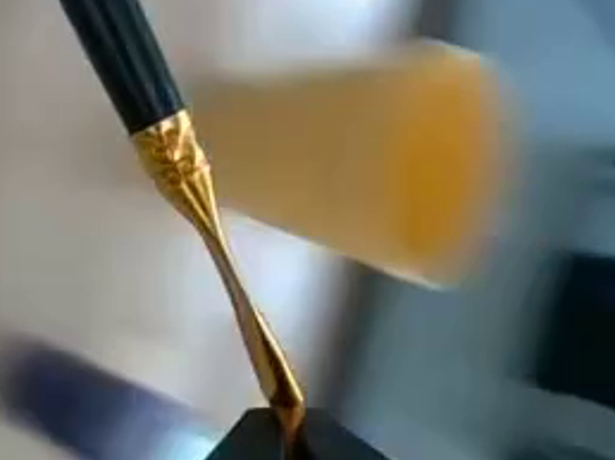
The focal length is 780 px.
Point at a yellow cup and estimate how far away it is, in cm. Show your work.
Position in the image: (356, 146)
Opposite edges: (340, 67), (379, 268)
Apparent size = √((379 - 340)² + (268 - 67)²) = 205 px
True size ≈ 7.2 cm
Distance from the camera = focal length × true size / apparent size = 780 × 7.2 / 205 = 27.4 cm
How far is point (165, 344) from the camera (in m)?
0.35
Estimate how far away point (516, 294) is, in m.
2.53
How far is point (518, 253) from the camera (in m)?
2.46
